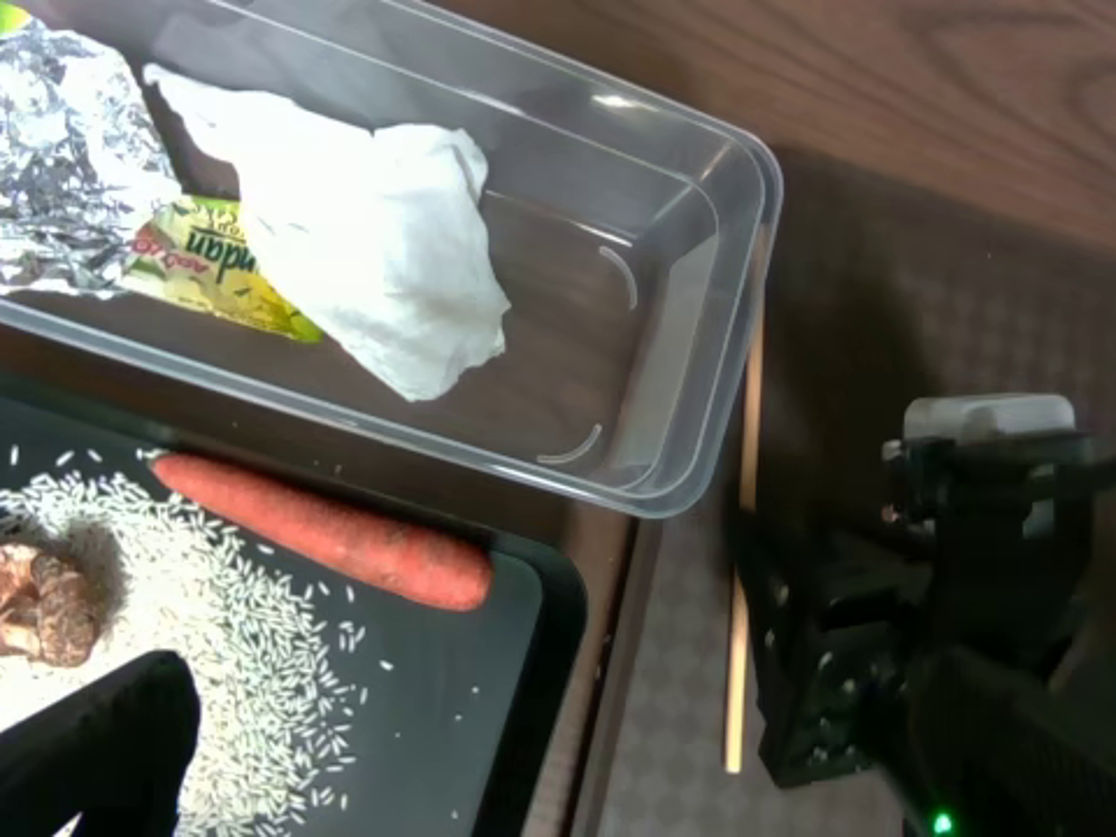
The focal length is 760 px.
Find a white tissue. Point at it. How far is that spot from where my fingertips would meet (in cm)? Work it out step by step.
Where the fingertips would meet: at (549, 687), depth ≈ 9.5 cm
White tissue: at (361, 224), depth ≈ 29.0 cm
Forward = object depth − fingertip depth = 29.0 − 9.5 = 19.5 cm
Right of the fingertips ≈ -7.4 cm
Down from the fingertips ≈ -10.9 cm
Distance = √(forward² + right² + down²) = √(19.5² + (-7.4)² + (-10.9)²) = 23.5 cm
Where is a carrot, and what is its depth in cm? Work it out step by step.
Location: (398, 556)
Edge pixels: (159, 477), (486, 586)
Size in pixels = √((486 − 159)² + (586 − 477)²) = 345 px
True size ≈ 13.1 cm
Depth = focal length × true size / size in pixels = 760 × 13.1 / 345 = 28.9 cm
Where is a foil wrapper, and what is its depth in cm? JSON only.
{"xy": [77, 182], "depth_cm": 28.2}
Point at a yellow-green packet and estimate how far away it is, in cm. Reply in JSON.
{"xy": [191, 268], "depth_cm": 29.0}
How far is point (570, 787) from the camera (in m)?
0.31
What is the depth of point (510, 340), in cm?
32.7
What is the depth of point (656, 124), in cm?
25.4
